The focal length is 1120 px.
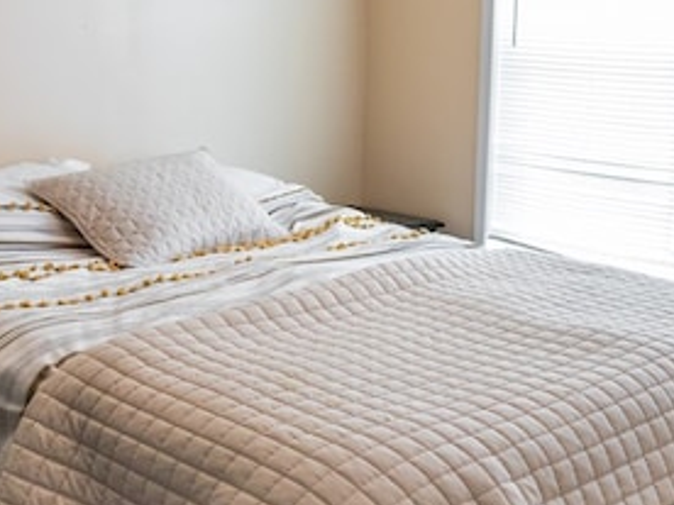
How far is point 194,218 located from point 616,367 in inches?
49.4

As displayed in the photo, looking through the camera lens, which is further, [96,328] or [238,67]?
[238,67]

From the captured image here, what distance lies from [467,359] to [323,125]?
2.08 meters

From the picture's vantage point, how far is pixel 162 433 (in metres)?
1.76

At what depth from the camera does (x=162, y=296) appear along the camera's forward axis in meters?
2.42

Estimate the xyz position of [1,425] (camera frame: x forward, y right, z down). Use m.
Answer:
(2.05, -0.62, 0.32)

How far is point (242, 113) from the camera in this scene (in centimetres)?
373

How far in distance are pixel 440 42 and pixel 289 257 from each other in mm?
1426

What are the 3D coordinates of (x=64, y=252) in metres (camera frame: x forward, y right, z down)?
(2.76, -0.68, 0.00)

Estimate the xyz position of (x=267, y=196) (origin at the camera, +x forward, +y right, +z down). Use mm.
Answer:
(3276, -206, -166)

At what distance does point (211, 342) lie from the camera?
6.82 ft

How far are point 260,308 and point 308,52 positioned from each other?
6.01 feet

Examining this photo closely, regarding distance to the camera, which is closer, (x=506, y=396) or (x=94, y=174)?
(x=506, y=396)

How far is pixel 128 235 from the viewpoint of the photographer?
275 cm

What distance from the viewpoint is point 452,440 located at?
1691mm

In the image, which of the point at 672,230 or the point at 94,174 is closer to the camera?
the point at 94,174

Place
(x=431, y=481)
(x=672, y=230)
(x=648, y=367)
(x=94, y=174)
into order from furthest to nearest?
(x=672, y=230), (x=94, y=174), (x=648, y=367), (x=431, y=481)

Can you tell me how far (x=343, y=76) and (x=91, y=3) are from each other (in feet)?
3.60

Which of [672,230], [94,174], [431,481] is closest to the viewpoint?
[431,481]

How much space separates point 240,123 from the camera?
12.2 feet

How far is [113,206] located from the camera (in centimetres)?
280

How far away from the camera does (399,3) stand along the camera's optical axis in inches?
157

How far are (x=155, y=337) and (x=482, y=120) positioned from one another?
203cm
